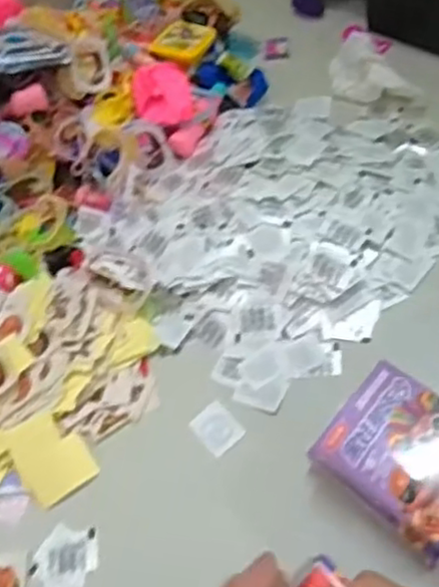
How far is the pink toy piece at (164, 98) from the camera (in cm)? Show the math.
Edge pixels: (164, 61), (164, 127)
Physical size ≈ 5.1 cm
Apparent size = 127 - 61 = 66 px
Focal length ≈ 690 px
Depth = focal length * physical size / apparent size = 690 * 5.1 / 66 = 53.3 cm
